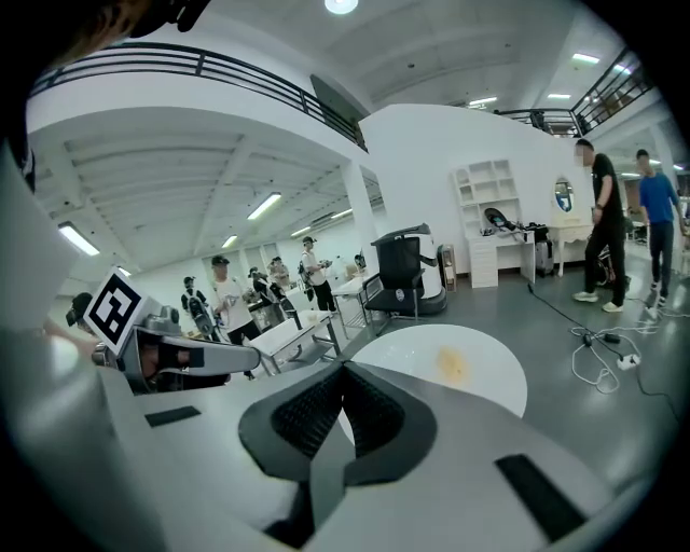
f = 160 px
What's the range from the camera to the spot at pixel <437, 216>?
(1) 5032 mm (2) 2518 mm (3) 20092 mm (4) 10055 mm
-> (2)
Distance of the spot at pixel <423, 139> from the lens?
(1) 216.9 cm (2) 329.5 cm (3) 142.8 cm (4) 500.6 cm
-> (1)
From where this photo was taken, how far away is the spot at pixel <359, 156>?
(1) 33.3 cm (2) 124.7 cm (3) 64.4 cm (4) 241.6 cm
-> (4)
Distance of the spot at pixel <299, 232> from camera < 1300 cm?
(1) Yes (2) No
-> (1)
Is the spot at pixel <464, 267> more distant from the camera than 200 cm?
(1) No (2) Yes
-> (2)
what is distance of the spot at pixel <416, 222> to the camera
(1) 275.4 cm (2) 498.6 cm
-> (1)
